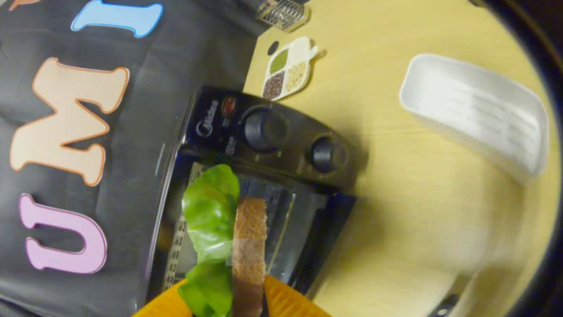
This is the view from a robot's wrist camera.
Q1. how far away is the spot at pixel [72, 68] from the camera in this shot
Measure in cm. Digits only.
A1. 38.8

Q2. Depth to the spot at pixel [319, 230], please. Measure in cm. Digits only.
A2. 23.6

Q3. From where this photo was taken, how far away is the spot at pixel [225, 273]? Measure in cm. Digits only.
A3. 9.6

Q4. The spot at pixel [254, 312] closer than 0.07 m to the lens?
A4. no

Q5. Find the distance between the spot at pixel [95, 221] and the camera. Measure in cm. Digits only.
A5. 46.0

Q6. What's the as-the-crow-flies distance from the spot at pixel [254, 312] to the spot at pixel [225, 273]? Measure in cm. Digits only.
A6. 2.7

